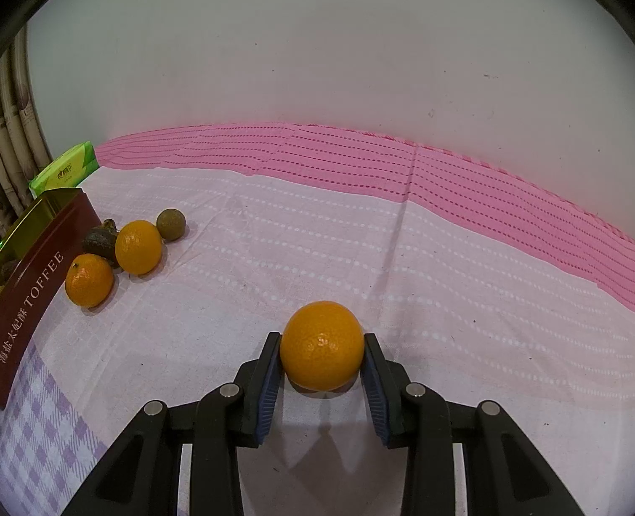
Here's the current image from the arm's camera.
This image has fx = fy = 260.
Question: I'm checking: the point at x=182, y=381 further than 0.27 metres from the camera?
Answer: no

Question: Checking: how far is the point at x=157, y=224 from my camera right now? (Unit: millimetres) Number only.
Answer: 169

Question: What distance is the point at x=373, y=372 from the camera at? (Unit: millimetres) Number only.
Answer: 87

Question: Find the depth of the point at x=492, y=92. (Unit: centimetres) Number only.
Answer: 20.9

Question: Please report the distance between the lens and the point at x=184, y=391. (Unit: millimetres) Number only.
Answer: 106

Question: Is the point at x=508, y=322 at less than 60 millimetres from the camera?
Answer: no

